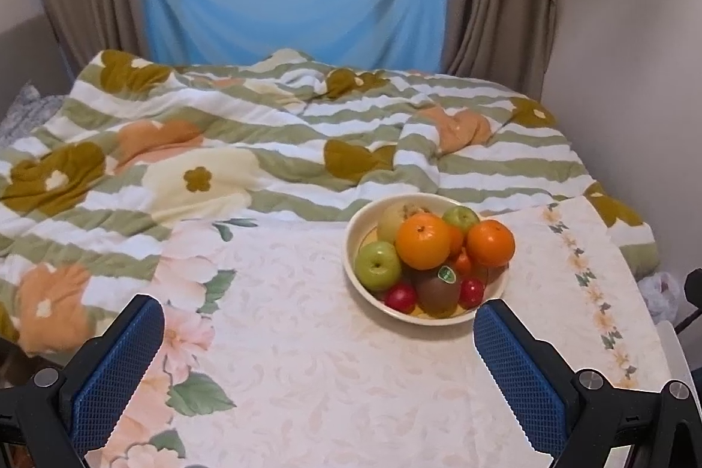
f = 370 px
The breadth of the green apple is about five centimetres.
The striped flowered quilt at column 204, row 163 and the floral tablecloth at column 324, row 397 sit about sixty-four centimetres from each other.
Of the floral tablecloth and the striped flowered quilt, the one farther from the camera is the striped flowered quilt.
